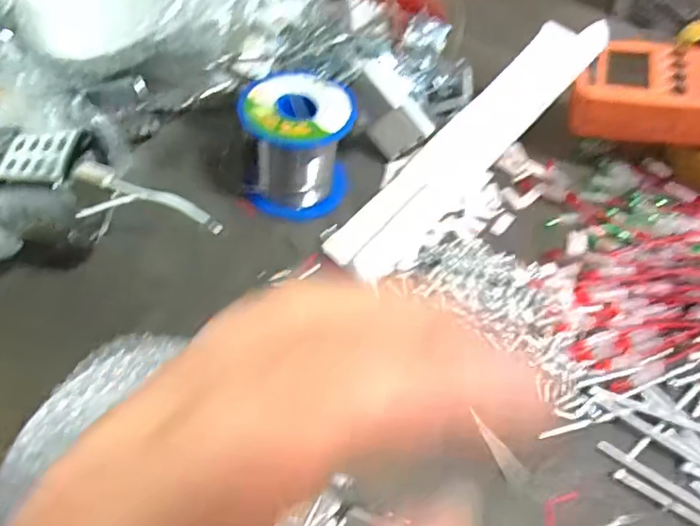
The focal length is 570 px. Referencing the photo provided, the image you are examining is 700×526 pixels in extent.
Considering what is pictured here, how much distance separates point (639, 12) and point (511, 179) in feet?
0.891

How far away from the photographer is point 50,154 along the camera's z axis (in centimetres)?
28.2

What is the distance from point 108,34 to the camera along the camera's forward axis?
1.137 feet

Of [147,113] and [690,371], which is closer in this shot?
[690,371]

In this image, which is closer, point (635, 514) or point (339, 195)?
point (635, 514)

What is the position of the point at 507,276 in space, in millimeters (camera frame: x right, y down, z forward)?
(92, 8, 329)

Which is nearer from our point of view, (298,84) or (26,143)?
(26,143)

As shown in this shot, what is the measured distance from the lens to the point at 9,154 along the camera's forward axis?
0.921 ft

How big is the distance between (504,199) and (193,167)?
0.209 m

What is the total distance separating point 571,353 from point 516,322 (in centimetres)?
3.2

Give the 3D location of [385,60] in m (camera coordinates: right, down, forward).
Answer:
(0.022, -0.122, 0.341)

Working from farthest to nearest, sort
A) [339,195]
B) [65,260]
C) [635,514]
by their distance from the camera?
[339,195]
[65,260]
[635,514]

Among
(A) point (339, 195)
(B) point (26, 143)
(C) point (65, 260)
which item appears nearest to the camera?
(B) point (26, 143)

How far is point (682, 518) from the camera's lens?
0.823ft

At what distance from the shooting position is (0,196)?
280 mm

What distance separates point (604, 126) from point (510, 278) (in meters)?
0.125

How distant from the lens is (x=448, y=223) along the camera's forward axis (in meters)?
0.360

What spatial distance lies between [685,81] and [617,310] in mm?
157

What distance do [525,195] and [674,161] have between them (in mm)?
106

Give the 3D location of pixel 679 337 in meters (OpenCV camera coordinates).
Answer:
(0.182, 0.041, 0.312)

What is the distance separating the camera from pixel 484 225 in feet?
1.186

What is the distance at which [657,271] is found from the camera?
0.326 metres

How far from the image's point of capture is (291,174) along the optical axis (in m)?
0.355
